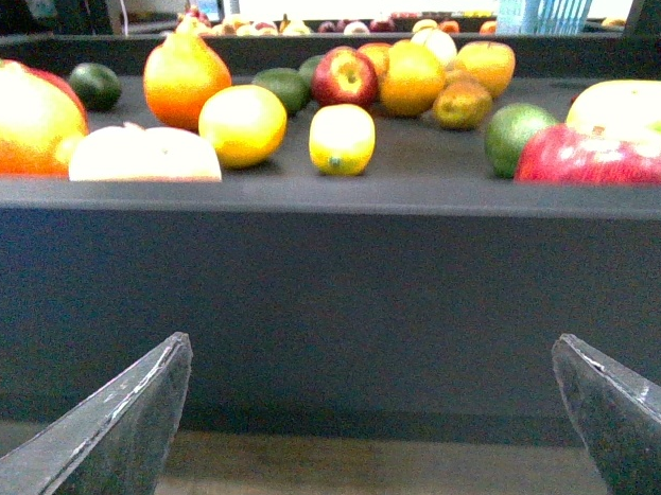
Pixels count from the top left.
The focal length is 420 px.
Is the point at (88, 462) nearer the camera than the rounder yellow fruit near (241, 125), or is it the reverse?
the point at (88, 462)

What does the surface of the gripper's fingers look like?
The gripper's fingers have a grey, speckled, grainy surface.

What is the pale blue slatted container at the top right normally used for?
Holding or carrying things

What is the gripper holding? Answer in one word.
Nothing

